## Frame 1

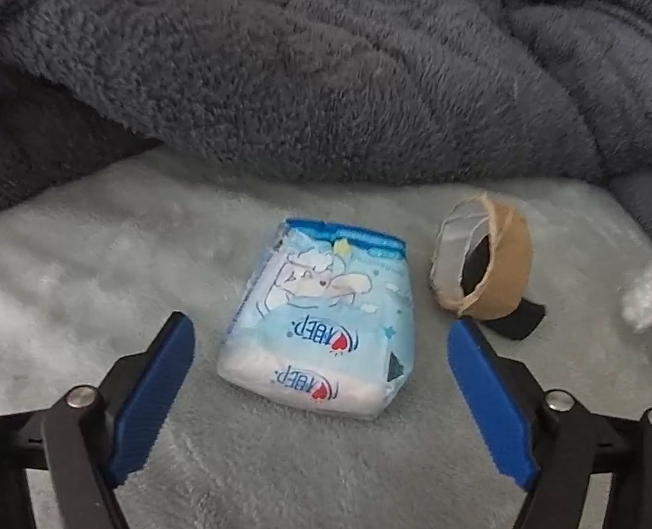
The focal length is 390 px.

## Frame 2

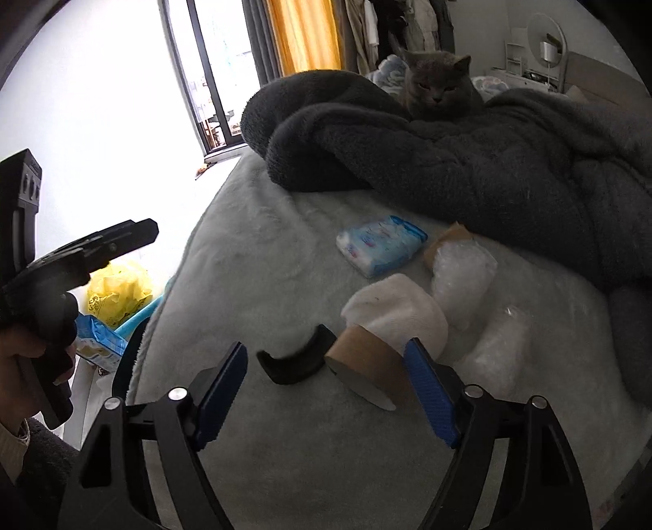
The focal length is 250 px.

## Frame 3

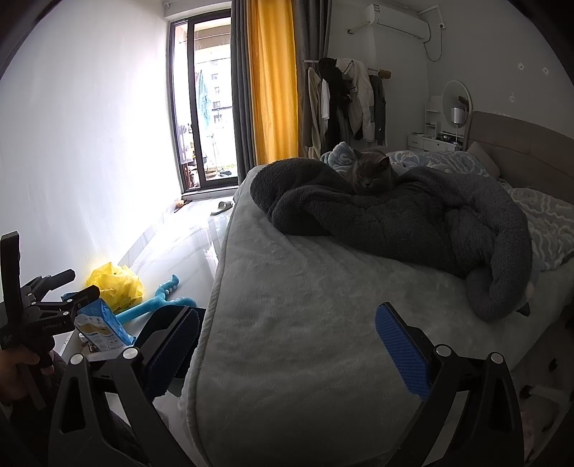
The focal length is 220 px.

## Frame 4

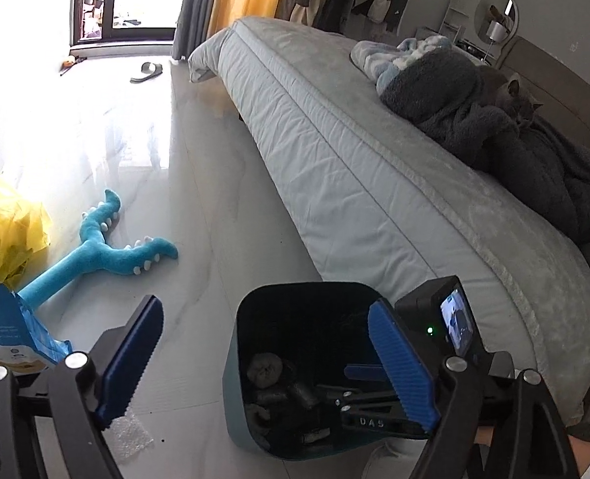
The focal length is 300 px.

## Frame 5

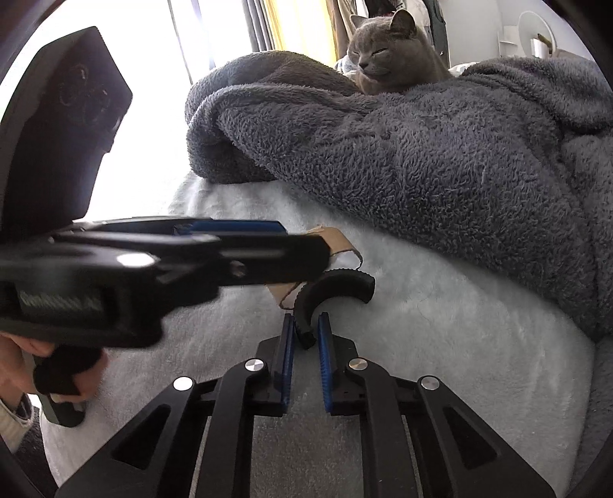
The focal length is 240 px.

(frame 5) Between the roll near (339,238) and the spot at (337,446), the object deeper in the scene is the roll near (339,238).
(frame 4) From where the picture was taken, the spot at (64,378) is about 5.7cm away.
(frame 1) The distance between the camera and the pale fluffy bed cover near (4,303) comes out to 11.1cm.
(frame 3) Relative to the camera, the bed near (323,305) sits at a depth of 32.8cm.
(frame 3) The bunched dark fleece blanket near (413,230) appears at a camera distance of 41.7cm.
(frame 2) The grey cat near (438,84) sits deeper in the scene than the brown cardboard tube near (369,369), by 14.3cm.
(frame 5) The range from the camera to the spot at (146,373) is 10.6cm.
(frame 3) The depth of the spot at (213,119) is 207.6cm.
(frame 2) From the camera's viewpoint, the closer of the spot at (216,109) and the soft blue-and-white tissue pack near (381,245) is the soft blue-and-white tissue pack near (381,245).
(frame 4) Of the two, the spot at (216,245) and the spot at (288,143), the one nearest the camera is the spot at (288,143).
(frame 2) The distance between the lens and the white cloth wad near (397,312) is 13.0cm.
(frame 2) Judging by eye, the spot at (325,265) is 22.9cm from the camera.
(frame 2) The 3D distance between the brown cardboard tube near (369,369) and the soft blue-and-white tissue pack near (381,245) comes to 12.9cm.
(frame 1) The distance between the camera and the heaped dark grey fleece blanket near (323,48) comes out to 16.2cm.
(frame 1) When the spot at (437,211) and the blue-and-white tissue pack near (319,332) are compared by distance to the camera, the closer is the blue-and-white tissue pack near (319,332).
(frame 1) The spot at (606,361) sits 14.8cm from the camera.
